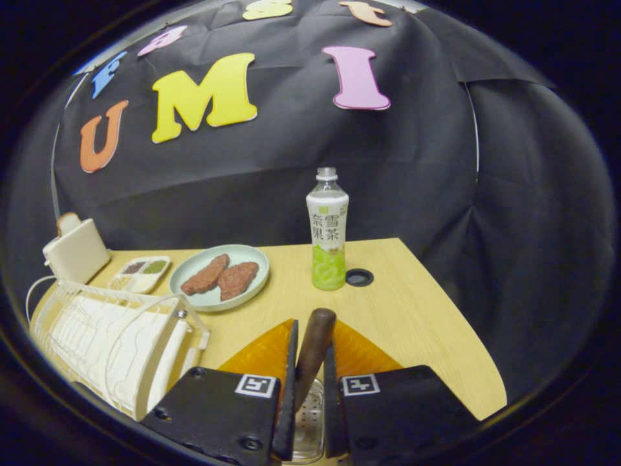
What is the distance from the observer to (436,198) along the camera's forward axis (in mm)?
538

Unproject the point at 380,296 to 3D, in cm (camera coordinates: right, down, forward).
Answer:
(11.2, 11.5, 30.5)

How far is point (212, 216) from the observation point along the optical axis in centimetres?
54.7

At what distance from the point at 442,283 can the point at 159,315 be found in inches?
34.31

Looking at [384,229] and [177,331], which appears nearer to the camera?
[177,331]

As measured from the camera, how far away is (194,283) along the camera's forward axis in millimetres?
331

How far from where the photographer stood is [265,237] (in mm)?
581

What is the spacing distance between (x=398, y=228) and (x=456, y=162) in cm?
31.4

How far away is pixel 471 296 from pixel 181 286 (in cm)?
85.0

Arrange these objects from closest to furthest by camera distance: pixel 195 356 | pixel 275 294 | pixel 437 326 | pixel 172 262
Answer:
1. pixel 195 356
2. pixel 437 326
3. pixel 275 294
4. pixel 172 262

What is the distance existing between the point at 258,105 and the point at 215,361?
0.616 metres

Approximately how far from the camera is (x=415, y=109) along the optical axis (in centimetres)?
43.6

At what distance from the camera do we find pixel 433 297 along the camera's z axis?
28.0 centimetres

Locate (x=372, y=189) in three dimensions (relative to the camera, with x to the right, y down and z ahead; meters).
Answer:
(0.166, -0.134, 0.535)

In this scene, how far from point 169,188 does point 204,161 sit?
0.148 metres

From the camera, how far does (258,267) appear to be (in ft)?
1.260

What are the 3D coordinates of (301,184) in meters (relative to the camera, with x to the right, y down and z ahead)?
(-0.024, -0.145, 0.526)

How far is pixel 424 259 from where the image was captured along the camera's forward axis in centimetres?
62.1

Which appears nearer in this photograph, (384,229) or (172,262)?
(172,262)

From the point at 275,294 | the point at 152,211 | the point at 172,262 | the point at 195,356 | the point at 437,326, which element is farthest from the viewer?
the point at 152,211

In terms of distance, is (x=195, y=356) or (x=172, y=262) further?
(x=172, y=262)

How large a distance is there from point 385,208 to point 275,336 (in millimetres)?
524

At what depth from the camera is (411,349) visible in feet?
0.642
